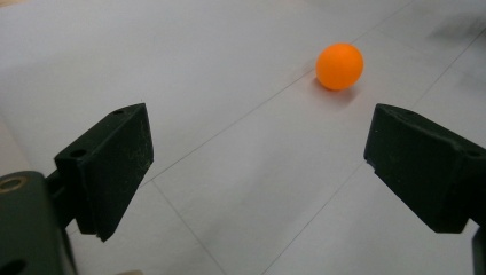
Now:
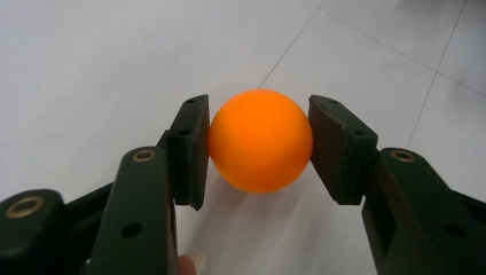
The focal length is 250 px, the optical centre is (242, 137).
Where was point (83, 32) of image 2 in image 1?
[242, 19]
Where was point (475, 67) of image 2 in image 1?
[478, 68]
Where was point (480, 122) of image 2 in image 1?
[478, 93]
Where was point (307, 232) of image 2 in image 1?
[356, 115]
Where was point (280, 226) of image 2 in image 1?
[341, 109]
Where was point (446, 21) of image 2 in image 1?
[461, 45]
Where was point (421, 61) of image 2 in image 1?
[439, 60]
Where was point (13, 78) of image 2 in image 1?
[210, 31]
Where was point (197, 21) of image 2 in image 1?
[302, 23]
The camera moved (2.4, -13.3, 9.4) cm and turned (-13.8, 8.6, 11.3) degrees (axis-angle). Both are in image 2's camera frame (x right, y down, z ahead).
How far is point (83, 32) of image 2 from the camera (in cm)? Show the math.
In image 1: (242, 19)
Lens distortion: small
With the camera's turn undone = (242, 19) rotated by (13.8, -8.6, -11.3) degrees = (167, -62)
Parallax in y = -62 - 32 = -94 px
Pixels from centre = -62 - 137 = -199 px
Depth = (focal length * move down - pixels from centre * move ahead) / parallax = (250 * (-13.3) - (-199) * 9.4) / (-94) = (-3325 - (-1870.6)) / (-94) = -1454.4 / (-94) = 15.5 cm
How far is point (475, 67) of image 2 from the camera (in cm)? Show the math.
In image 1: (478, 68)
Lens distortion: small
With the camera's turn undone = (478, 68) rotated by (13.8, -8.6, -11.3) degrees = (415, -33)
Parallax in y = -33 - 67 = -100 px
Pixels from centre = -33 - 137 = -170 px
Depth = (focal length * move down - pixels from centre * move ahead) / parallax = (250 * (-13.3) - (-170) * 9.4) / (-100) = (-3325 - (-1598)) / (-100) = -1727 / (-100) = 17.3 cm
